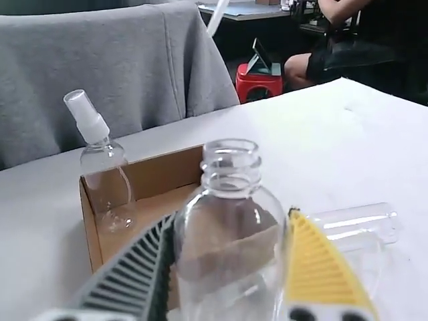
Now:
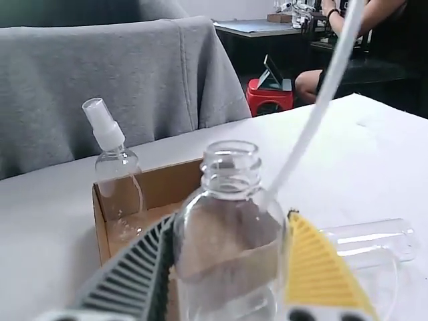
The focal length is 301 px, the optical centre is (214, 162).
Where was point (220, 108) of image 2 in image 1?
[207, 96]
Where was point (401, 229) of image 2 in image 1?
[385, 212]
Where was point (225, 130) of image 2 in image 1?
[213, 118]
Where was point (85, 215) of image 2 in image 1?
[73, 207]
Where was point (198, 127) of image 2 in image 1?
[186, 115]
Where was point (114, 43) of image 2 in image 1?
[95, 32]
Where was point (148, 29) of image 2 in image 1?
[131, 16]
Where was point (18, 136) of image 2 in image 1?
[1, 129]
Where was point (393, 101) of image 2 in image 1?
[380, 84]
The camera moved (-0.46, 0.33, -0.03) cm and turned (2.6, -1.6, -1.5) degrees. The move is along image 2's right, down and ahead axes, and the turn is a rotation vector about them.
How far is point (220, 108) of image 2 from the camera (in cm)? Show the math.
Match in image 1: (207, 96)
Lens distortion: small
Corrected for the turn = (207, 96) rotated by (-2.6, 1.6, 1.5) degrees = (217, 110)
Parallax in x = 217 - 220 = -3 px, too small to triangulate
Depth ~ 54.2 cm
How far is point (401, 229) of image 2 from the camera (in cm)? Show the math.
Match in image 1: (385, 212)
Lens distortion: small
Corrected for the turn = (385, 212) rotated by (-2.6, 1.6, 1.5) degrees = (396, 232)
Parallax in x = 396 - 401 = -5 px, too small to triangulate
Depth ~ 30.9 cm
